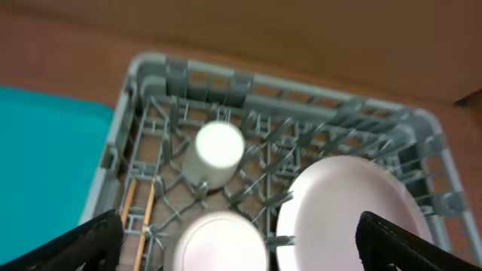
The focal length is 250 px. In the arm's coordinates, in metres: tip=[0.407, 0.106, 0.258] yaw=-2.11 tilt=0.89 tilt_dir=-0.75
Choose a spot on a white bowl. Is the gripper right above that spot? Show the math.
White bowl: pixel (218, 245)
Where the gripper would land: (196, 238)
Offset right in the image ≈ 0.022 m
Offset up in the image ≈ -0.006 m
Image right, in the arm's axes = (cos(yaw), sin(yaw)) = (cos(-2.11), sin(-2.11)) = (-0.513, -0.858)
Image up, in the arm's axes = (-sin(yaw), cos(yaw)) = (0.858, -0.513)
Move = offset right × image right + offset up × image up = 0.022 × (-0.513, -0.858) + (-0.006) × (0.858, -0.513) = (-0.016, -0.016) m
Target = tip + move = (0.407, 0.106) + (-0.016, -0.016) = (0.391, 0.090) m
Length of the move = √((-0.016)² + (-0.016)²) = 0.023 m
Lined up (within 0.02 m)? 0.023 ≥ 0.02, so no
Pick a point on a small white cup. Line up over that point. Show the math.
Small white cup: pixel (219, 147)
Where the gripper would land: (196, 238)
Offset right in the image ≈ 0.016 m
Offset up in the image ≈ 0.094 m
Image right, in the arm's axes = (cos(yaw), sin(yaw)) = (cos(-2.11), sin(-2.11)) = (-0.513, -0.858)
Image up, in the arm's axes = (-sin(yaw), cos(yaw)) = (0.858, -0.513)
Move = offset right × image right + offset up × image up = 0.016 × (-0.513, -0.858) + 0.094 × (0.858, -0.513) = (0.072, -0.062) m
Target = tip + move = (0.407, 0.106) + (0.072, -0.062) = (0.479, 0.044) m
Length of the move = √(0.072² + (-0.062)²) = 0.095 m
Lined up before the move (within 0.02 m)? 0.095 ≥ 0.02, so no
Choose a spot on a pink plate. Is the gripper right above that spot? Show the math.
Pink plate: pixel (354, 211)
Where the gripper would land: (196, 238)
Offset right in the image ≈ 0.169 m
Offset up in the image ≈ 0.030 m
Image right, in the arm's axes = (cos(yaw), sin(yaw)) = (cos(-2.11), sin(-2.11)) = (-0.513, -0.858)
Image up, in the arm's axes = (-sin(yaw), cos(yaw)) = (0.858, -0.513)
Move = offset right × image right + offset up × image up = 0.169 × (-0.513, -0.858) + 0.030 × (0.858, -0.513) = (-0.061, -0.160) m
Target = tip + move = (0.407, 0.106) + (-0.061, -0.160) = (0.346, -0.054) m
Length of the move = √((-0.061)² + (-0.160)²) = 0.171 m
Lined up (within 0.02 m)? 0.171 ≥ 0.02, so no
